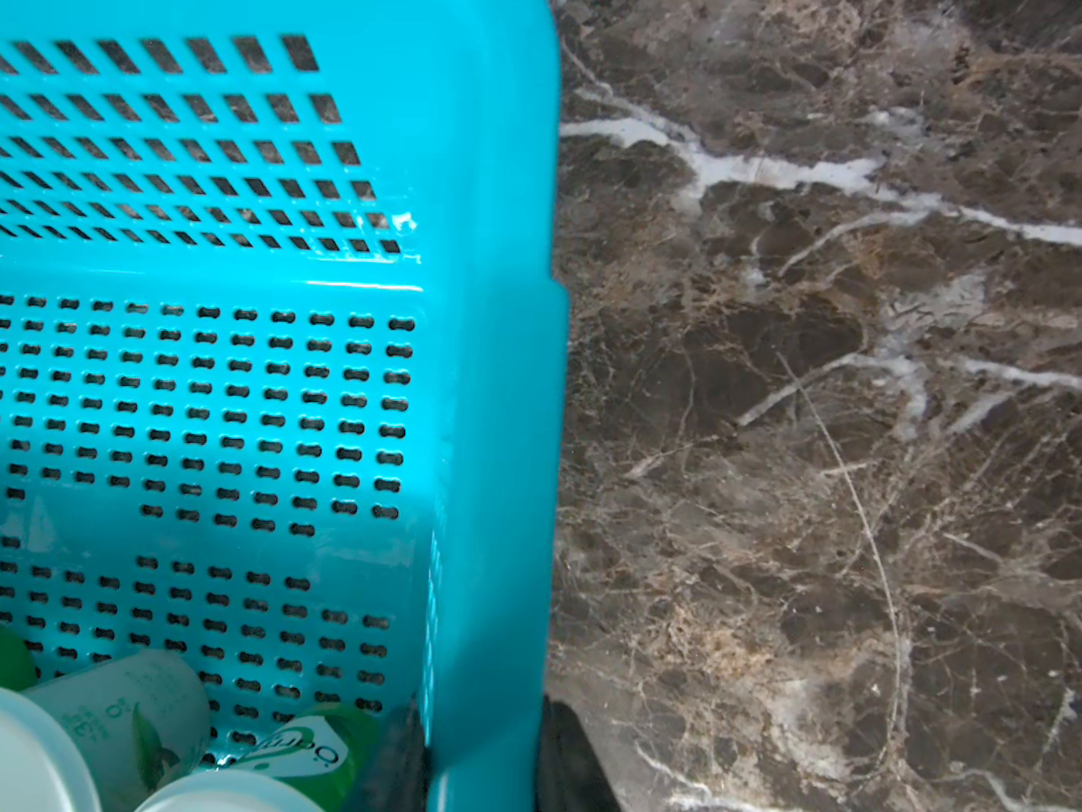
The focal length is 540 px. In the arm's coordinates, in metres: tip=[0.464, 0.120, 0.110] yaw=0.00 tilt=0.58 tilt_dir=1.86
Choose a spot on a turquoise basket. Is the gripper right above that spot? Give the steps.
Turquoise basket: at (139, 303)
Where the gripper would land: (475, 723)
Error right in the picture: about -0.140 m
Error up in the picture: about 0.097 m
Picture right, in the arm's axes = (cos(yaw), sin(yaw)) = (cos(0.00), sin(0.00)) = (1.000, 0.000)
Picture up, in the arm's axes = (-sin(yaw), cos(yaw)) = (0.000, 1.000)
Move = error right * picture right + error up * picture up = -0.140 * (1.000, 0.000) + 0.097 * (0.000, 1.000) = (-0.140, 0.097) m
Target = tip + move = (0.464, 0.120) + (-0.140, 0.097) = (0.324, 0.217) m
Length of the move = sqrt((-0.140)^2 + 0.097^2) = 0.170 m
Lined up (within 0.02 m)? 0.170 >= 0.02, so no
